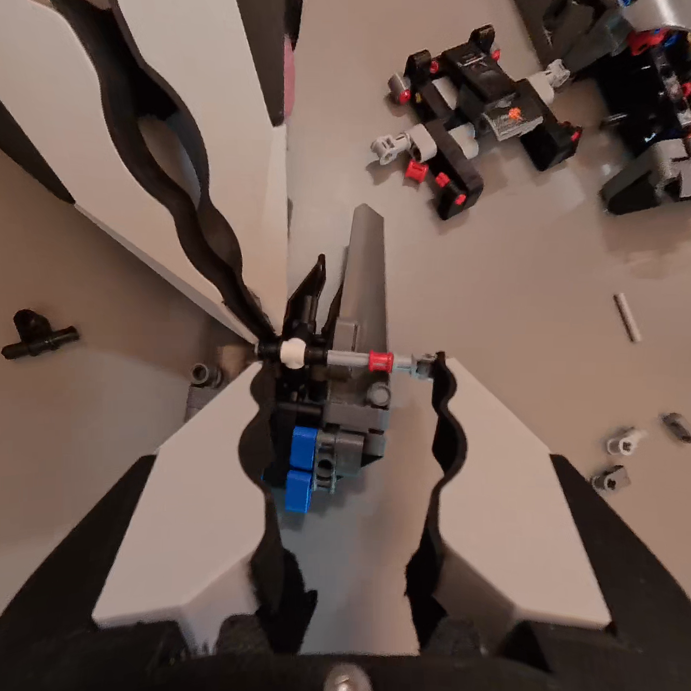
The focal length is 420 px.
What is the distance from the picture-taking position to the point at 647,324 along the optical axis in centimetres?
19.9

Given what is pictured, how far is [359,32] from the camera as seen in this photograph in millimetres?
211

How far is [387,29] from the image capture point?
0.702 ft

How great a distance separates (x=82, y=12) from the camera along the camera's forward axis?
0.357ft

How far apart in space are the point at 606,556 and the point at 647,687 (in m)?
0.020

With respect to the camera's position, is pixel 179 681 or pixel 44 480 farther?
pixel 44 480

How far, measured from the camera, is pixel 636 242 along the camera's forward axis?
209 mm

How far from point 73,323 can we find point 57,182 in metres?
0.062

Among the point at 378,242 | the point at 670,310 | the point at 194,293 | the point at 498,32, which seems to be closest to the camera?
the point at 194,293

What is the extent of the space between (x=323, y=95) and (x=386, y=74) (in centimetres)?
3.2

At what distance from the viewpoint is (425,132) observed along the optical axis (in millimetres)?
190

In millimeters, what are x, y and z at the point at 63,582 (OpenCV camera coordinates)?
(-44, 37, 61)

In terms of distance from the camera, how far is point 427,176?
7.86 inches

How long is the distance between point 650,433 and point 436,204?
0.143 metres

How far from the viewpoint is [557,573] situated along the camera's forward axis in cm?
6.2

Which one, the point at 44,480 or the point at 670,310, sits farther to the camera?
the point at 670,310

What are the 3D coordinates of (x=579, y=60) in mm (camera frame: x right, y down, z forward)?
(105, -125, 205)

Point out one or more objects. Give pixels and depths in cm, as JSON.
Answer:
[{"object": "large model", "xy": [689, 66], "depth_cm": 21.3}, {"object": "long grey wedge panel", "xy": [366, 270], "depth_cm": 16.6}, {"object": "black sub-build", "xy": [479, 119], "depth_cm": 18.6}, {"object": "short pale rod", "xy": [627, 317], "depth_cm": 19.5}, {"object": "red bush", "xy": [379, 360], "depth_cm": 14.2}]
